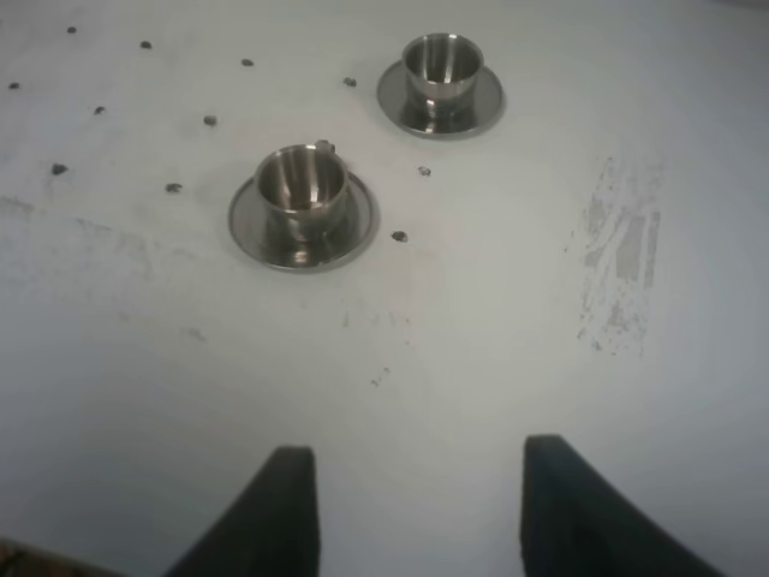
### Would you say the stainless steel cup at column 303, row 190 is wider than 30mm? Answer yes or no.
Yes.

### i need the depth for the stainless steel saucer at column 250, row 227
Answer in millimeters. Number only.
471

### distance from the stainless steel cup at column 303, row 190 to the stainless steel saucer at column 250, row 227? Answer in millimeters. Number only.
43

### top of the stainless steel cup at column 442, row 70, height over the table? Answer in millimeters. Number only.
40

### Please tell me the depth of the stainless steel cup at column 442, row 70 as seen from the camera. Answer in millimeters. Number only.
545

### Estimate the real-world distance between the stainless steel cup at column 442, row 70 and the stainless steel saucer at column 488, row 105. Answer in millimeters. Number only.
43

